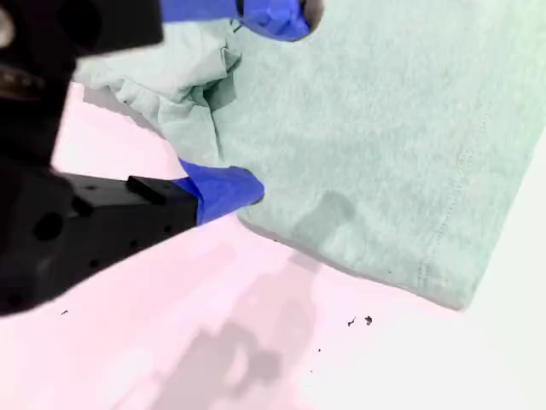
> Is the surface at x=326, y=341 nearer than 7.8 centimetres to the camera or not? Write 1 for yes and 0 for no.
0
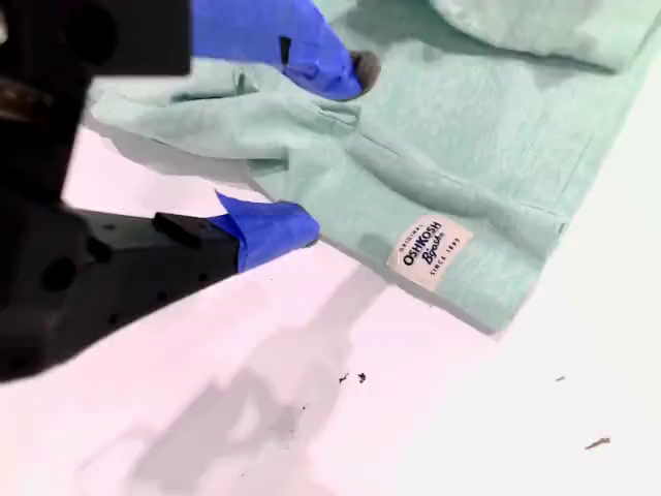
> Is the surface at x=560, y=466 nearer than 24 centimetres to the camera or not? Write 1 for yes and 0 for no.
1
